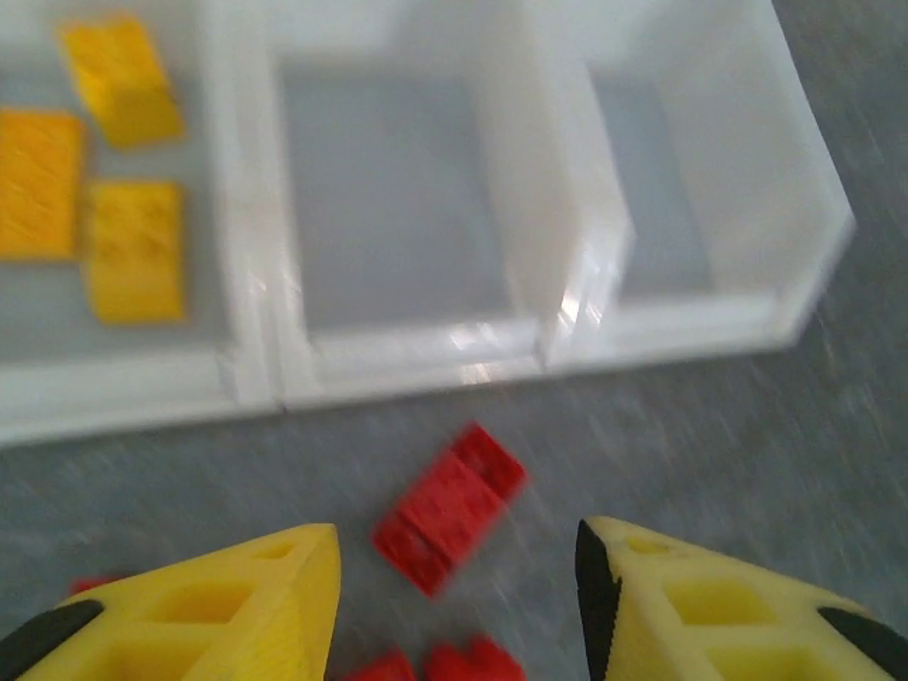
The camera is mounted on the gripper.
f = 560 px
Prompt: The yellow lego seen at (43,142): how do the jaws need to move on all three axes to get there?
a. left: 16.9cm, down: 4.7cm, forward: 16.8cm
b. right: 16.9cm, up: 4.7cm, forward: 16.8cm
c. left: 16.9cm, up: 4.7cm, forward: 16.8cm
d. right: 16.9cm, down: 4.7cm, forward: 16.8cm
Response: c

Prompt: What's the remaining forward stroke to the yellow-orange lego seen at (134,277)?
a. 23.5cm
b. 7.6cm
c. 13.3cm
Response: c

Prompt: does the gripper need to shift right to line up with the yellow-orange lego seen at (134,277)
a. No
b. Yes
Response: a

